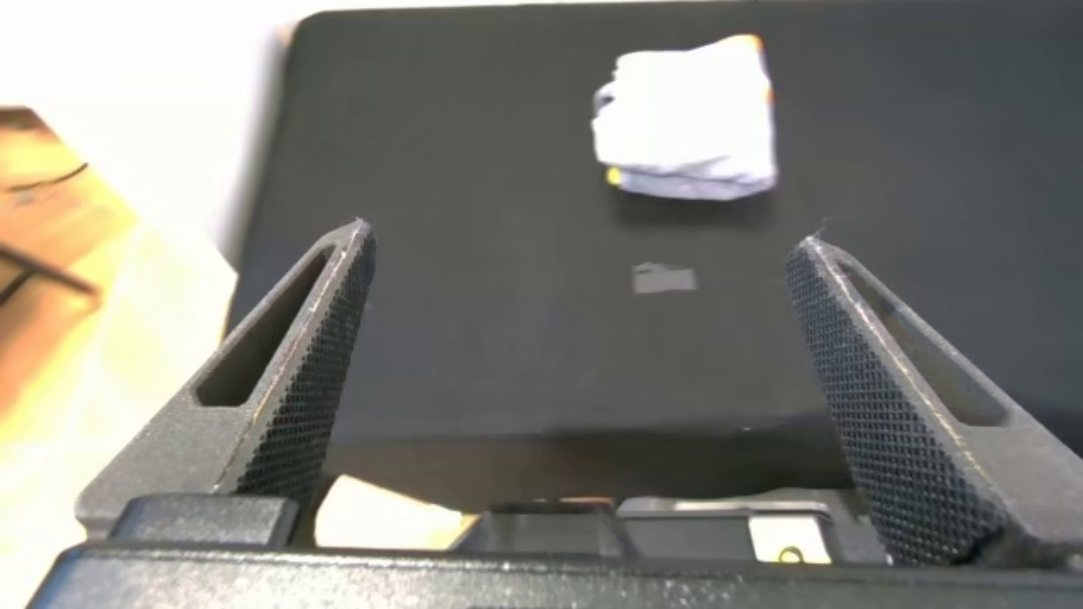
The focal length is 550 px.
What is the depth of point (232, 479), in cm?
6.9
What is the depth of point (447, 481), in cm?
54.0
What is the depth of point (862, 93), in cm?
72.4
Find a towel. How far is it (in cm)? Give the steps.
Location: (682, 107)
Endpoints: (595, 134), (770, 112)
Size in pixels = √((770 - 595)² + (134 - 112)²) = 176 px
Real size ≈ 19.8 cm
Depth = focal length · real size / size in pixels = 550 · 19.8 / 176 = 61.9 cm
